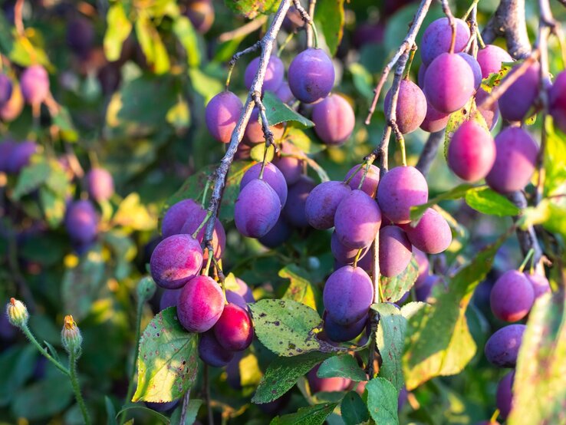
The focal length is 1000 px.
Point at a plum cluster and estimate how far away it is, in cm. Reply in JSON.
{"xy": [200, 288], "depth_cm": 59.5}
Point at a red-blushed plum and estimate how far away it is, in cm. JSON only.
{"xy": [512, 160], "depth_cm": 50.9}
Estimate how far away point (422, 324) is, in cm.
52.9
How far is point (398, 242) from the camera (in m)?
0.60
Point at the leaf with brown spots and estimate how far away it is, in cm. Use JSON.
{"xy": [166, 359], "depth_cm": 60.7}
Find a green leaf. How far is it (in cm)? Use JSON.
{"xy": [445, 326], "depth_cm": 53.2}
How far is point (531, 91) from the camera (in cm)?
51.9
